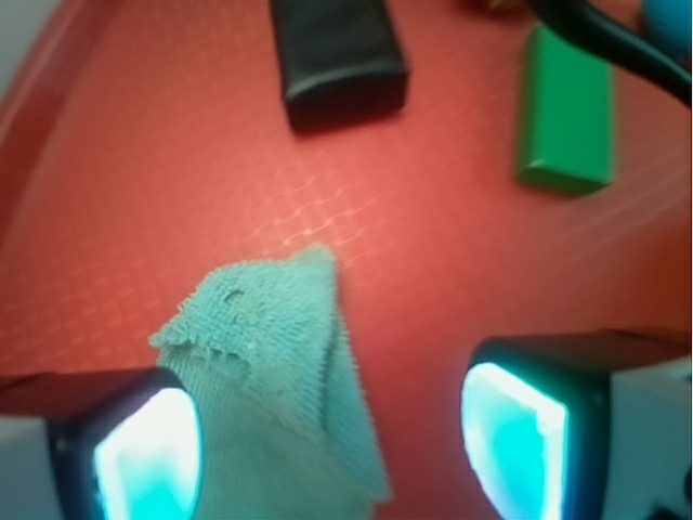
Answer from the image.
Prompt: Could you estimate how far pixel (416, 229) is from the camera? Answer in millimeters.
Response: 125 mm

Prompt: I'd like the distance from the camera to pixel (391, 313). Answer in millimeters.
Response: 121 mm

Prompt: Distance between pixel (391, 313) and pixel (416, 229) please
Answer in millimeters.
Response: 31 mm

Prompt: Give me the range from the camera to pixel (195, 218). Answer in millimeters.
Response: 126 mm

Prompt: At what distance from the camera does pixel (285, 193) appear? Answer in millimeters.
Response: 127 mm

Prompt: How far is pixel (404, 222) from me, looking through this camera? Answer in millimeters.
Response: 125 mm

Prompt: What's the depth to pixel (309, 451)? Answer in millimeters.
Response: 111 mm

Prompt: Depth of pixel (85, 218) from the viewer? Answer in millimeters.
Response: 127 mm

